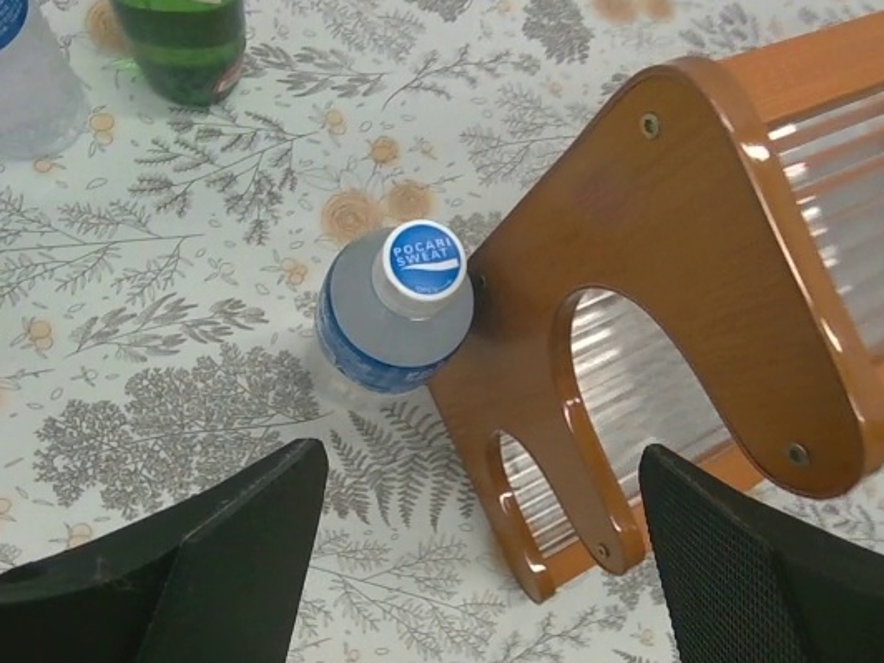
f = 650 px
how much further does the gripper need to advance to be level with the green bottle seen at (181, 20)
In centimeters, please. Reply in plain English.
To be level with the green bottle seen at (181, 20), the gripper must still advance 26.5 cm.

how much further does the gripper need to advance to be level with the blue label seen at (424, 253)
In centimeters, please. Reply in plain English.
To be level with the blue label seen at (424, 253), the gripper must still advance 9.1 cm.

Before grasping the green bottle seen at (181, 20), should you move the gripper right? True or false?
False

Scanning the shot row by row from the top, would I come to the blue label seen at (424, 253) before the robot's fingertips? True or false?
True.

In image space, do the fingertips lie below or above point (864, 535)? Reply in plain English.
In the camera image, the fingertips are above point (864, 535).

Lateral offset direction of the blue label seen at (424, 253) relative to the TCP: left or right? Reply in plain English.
Relative to the gripper, the blue label seen at (424, 253) is on the left.

